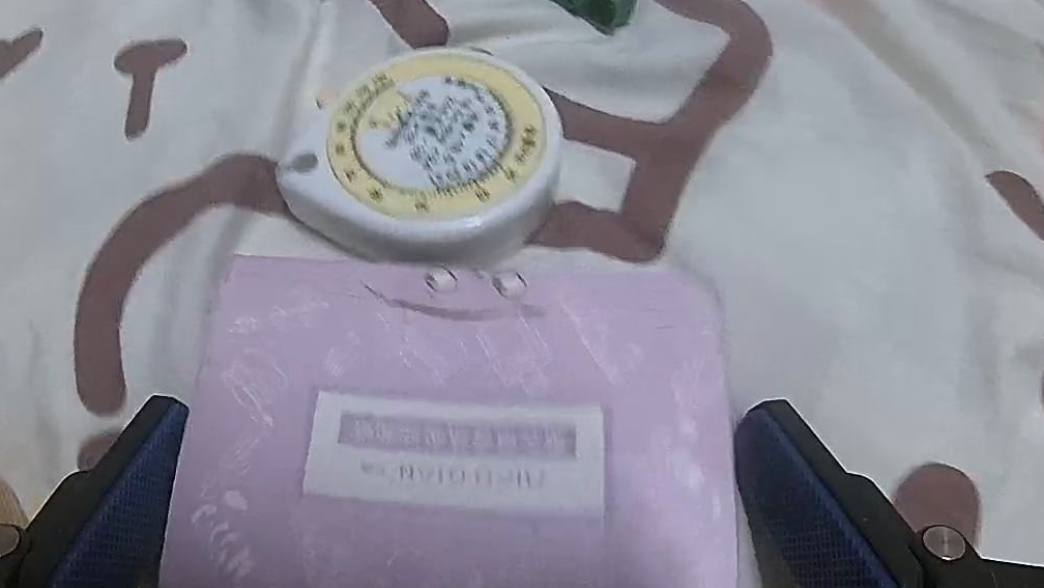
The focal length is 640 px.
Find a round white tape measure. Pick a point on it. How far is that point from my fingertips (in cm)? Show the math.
Where the fingertips would meet: at (476, 398), depth ≈ 12.9 cm
Round white tape measure: at (434, 161), depth ≈ 12.3 cm
Ahead = object depth - fingertip depth = 12.3 - 12.9 = -0.6 cm
Right of the fingertips ≈ -0.8 cm
Down from the fingertips ≈ -4.8 cm
Distance = √(ahead² + right² + down²) = √((-0.6)² + (-0.8)² + (-4.8)²) = 4.9 cm
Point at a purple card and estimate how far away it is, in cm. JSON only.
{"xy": [486, 456], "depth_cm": 9.8}
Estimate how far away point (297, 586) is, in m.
0.086
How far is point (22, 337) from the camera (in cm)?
10.8
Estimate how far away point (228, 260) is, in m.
0.119
